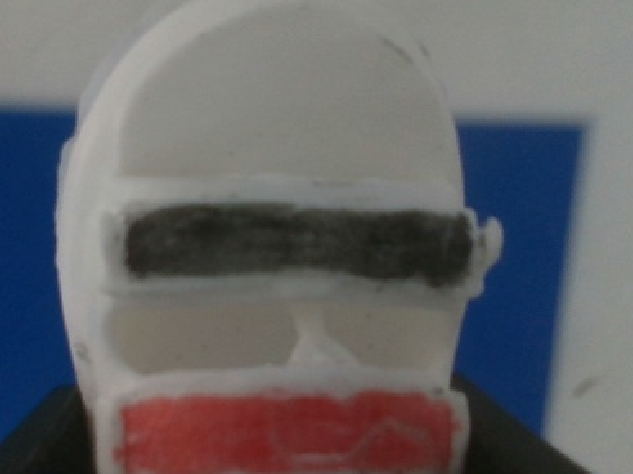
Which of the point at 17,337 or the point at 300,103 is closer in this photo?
the point at 300,103

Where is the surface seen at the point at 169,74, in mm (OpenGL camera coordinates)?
(-19, 21, -93)

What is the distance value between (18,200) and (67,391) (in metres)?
0.092

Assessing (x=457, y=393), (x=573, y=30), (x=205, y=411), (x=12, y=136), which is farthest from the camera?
(x=573, y=30)

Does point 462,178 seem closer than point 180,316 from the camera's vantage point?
No

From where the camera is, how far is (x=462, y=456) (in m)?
0.100

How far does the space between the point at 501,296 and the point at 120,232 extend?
0.489 ft

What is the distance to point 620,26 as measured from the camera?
0.207m

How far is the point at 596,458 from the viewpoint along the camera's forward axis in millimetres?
226

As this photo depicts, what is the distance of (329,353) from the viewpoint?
0.091 metres

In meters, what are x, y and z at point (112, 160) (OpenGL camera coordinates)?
(-0.026, 0.010, -0.092)

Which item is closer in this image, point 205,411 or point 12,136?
point 205,411

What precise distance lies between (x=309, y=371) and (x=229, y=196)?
0.076ft

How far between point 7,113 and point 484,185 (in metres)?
0.127

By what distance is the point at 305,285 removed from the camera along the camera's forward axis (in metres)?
0.090

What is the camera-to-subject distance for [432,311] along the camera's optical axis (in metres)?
0.179

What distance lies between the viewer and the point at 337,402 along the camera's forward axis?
87 mm

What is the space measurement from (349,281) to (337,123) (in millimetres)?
21

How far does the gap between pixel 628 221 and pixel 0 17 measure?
0.575 feet

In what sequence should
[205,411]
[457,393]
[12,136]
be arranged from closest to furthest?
1. [205,411]
2. [457,393]
3. [12,136]

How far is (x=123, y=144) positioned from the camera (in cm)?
9.1

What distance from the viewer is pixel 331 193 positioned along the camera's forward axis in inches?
3.64

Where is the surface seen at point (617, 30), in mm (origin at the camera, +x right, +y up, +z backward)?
(79, 55, -207)
